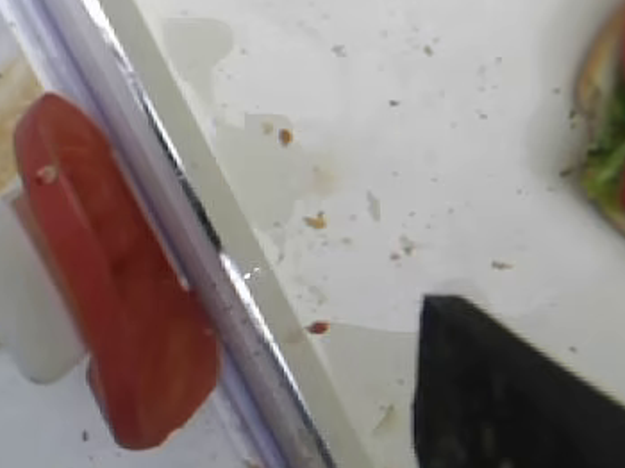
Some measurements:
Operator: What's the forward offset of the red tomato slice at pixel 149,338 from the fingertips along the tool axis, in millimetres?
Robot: 74 millimetres.
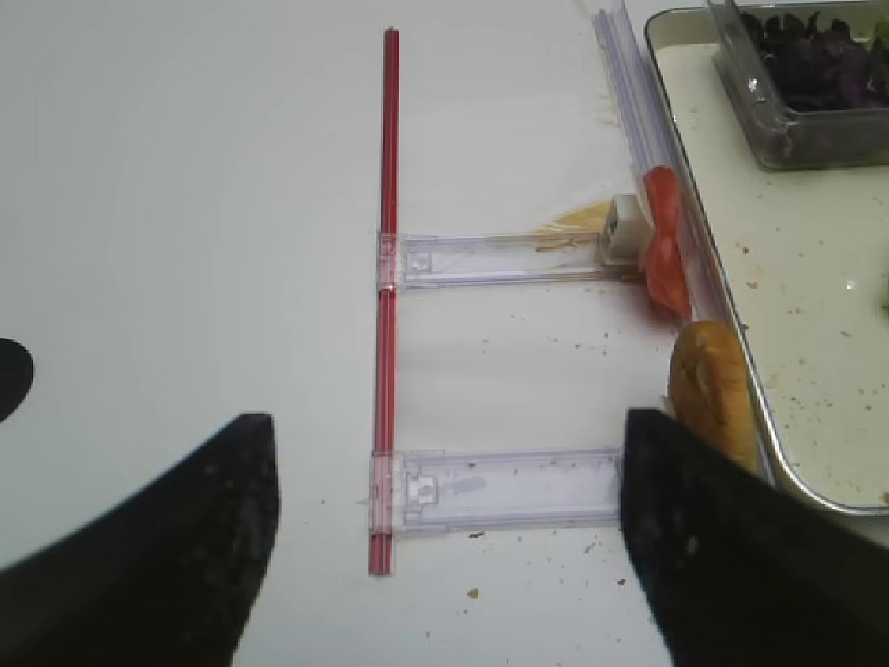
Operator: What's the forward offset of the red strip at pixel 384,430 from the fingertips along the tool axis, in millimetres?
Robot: 201 millimetres.
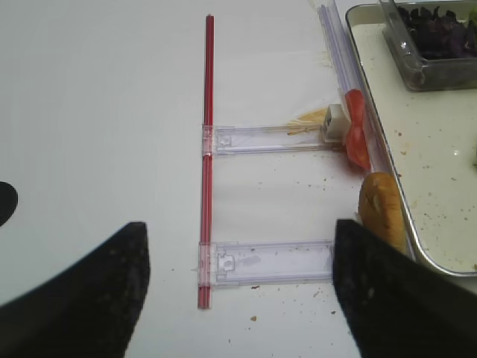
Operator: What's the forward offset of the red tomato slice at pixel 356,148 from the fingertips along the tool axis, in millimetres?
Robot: 235 millimetres.
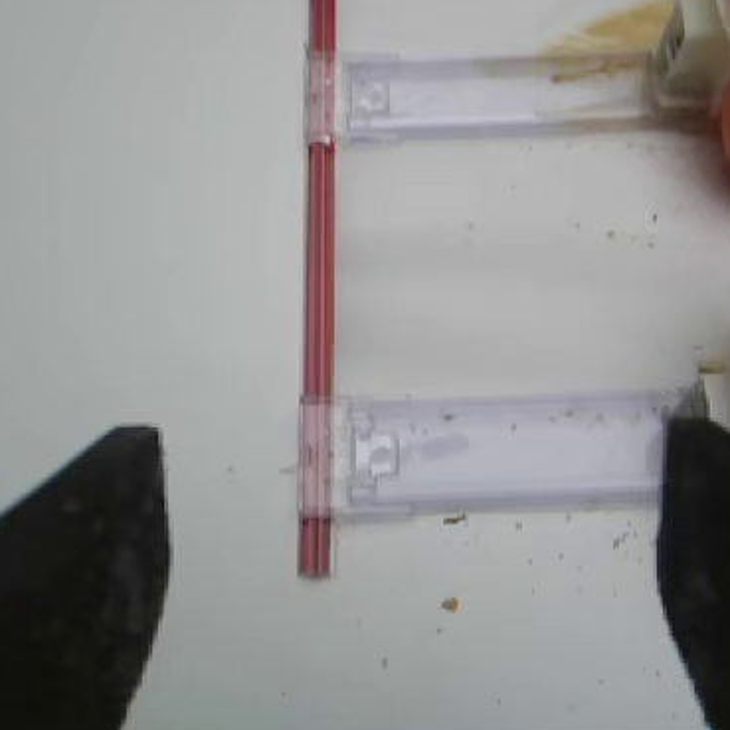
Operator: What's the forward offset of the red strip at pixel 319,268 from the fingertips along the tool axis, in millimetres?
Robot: 224 millimetres.
